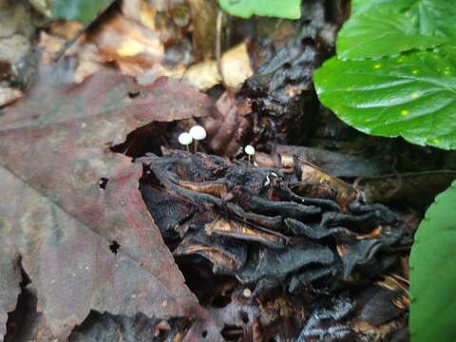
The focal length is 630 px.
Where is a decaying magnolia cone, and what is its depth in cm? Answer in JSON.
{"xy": [268, 220], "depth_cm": 17.2}
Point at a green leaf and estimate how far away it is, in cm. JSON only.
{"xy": [381, 35], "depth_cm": 19.6}
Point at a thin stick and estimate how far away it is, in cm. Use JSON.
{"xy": [219, 47], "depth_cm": 23.2}
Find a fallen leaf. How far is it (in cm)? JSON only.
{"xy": [228, 67], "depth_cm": 22.7}
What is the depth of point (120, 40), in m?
0.241
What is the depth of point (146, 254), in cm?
17.0
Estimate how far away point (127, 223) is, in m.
0.175
